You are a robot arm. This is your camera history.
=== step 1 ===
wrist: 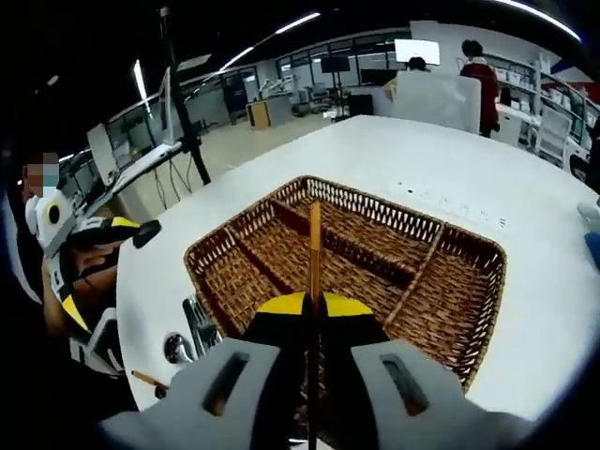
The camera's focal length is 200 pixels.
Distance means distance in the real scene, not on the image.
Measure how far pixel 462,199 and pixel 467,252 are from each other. It's about 6.3 inches.
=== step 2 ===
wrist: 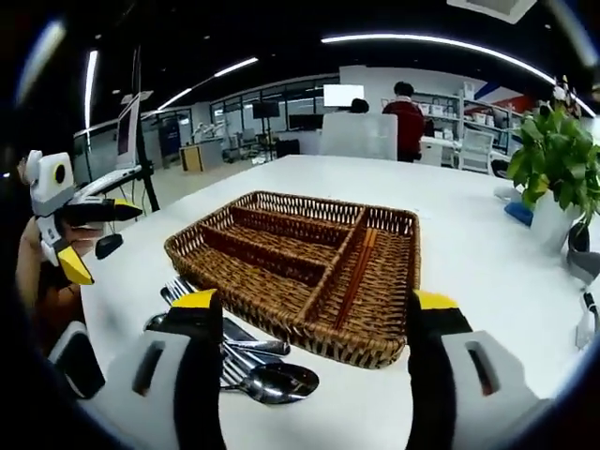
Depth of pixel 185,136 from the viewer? Close to 191.4 inches.
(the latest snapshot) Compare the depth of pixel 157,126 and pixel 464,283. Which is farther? The farther one is pixel 157,126.
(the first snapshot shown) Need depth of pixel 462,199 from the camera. About 11.8 inches.
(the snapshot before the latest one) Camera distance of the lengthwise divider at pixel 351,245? I'd estimate 8.9 inches.
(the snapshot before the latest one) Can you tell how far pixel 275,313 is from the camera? 3.3 inches.
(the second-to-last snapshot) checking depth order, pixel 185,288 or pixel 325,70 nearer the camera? The nearer one is pixel 185,288.
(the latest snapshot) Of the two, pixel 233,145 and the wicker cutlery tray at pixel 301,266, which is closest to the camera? That's the wicker cutlery tray at pixel 301,266.
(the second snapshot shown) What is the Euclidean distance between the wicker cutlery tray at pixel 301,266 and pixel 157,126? Around 246.8 inches, point to point.
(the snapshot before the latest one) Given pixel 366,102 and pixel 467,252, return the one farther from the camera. Pixel 366,102 is the farther one.
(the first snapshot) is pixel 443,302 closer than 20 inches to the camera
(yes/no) Yes.
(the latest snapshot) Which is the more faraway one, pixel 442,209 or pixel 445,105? Looks like pixel 445,105.
